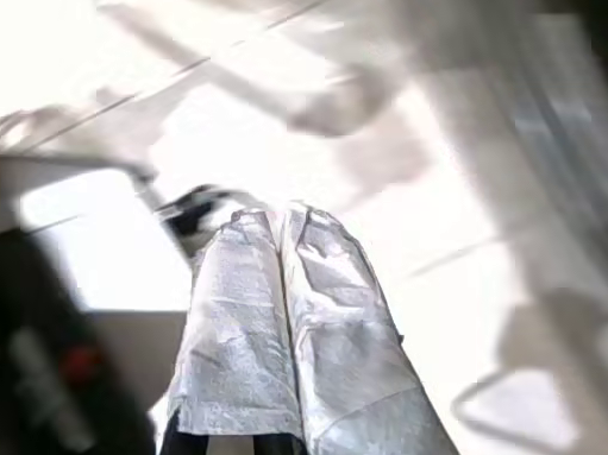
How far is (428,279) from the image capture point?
2.669ft

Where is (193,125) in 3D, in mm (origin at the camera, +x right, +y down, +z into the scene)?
(-132, -119, 898)

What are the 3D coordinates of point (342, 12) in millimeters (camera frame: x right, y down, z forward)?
(39, -245, 904)

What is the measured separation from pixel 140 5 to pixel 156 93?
121 mm

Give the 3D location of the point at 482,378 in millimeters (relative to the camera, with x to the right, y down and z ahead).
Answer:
(173, 150, 785)

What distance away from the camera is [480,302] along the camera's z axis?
802 mm

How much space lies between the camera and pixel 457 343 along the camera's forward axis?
0.796m

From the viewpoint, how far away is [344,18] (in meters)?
0.900

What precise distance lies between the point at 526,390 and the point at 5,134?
676 millimetres

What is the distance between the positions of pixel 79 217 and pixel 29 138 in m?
0.396

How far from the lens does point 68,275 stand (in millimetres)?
593

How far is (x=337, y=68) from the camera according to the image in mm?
878

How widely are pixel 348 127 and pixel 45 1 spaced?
1.478ft

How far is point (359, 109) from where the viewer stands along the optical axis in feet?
2.853

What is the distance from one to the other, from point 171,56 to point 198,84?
0.053m

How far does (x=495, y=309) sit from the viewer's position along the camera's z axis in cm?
80.0

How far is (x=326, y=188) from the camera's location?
33.67 inches
